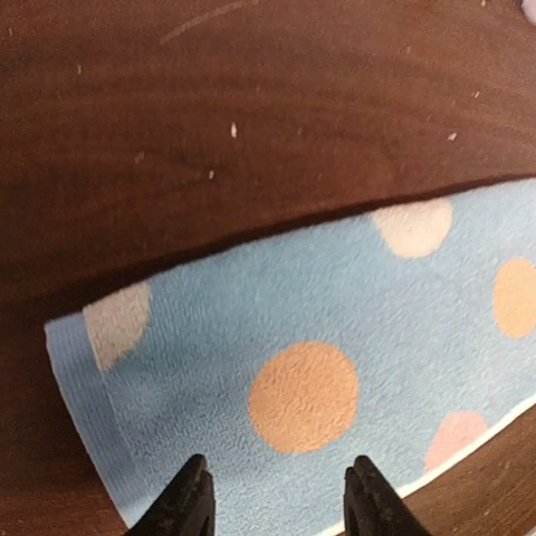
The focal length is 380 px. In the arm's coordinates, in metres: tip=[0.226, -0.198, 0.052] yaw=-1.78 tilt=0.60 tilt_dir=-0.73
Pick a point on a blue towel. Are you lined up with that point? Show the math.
Blue towel: pixel (391, 334)
Spot straight below the gripper: (245, 432)
Offset right in the image ≈ 0.062 m
Offset up in the image ≈ 0.035 m
Image right, in the arm's axes = (cos(yaw), sin(yaw)) = (cos(-1.78), sin(-1.78)) = (-0.208, -0.978)
Image up, in the arm's axes = (-sin(yaw), cos(yaw)) = (0.978, -0.208)
Move = offset right × image right + offset up × image up = 0.062 × (-0.208, -0.978) + 0.035 × (0.978, -0.208) = (0.021, -0.068) m
Target = tip + move = (0.226, -0.198) + (0.021, -0.068) = (0.247, -0.266) m
Distance to move = √(0.021² + (-0.068)²) = 0.071 m
Lined up (within 0.02 m)? 0.071 ≥ 0.02, so no
